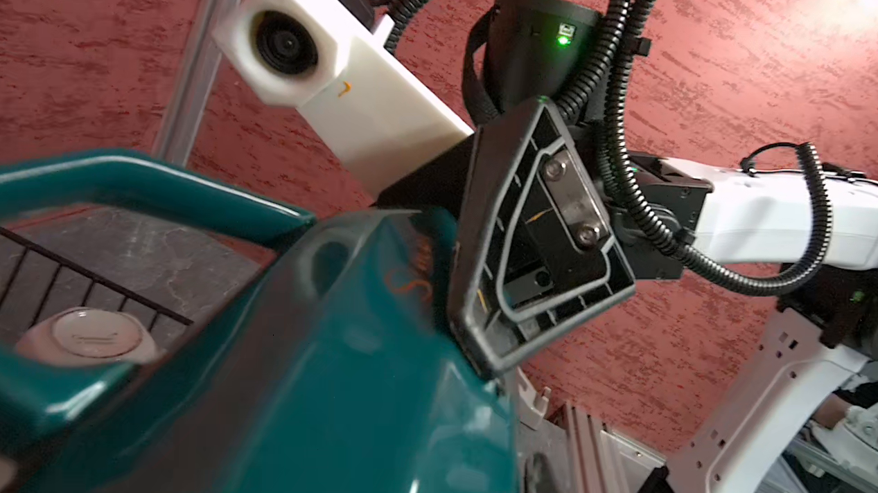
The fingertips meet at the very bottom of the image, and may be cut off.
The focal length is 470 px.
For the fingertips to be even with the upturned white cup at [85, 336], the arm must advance 16.6 centimeters.
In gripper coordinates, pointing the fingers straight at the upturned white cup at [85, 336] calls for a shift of 25.2 centimeters to the left and 10.2 centimeters down.
